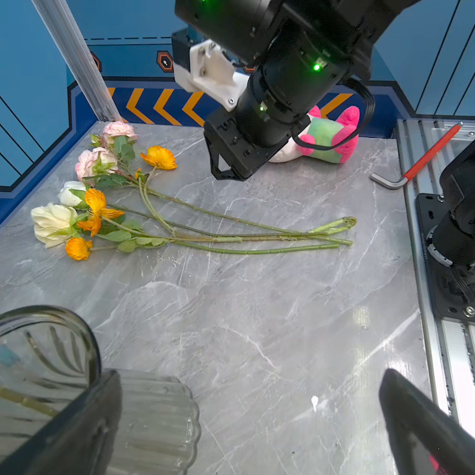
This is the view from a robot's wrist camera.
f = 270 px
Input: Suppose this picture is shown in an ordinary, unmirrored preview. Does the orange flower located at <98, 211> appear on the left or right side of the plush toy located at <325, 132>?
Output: Left.
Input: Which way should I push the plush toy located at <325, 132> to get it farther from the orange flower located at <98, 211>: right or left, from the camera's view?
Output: Right.
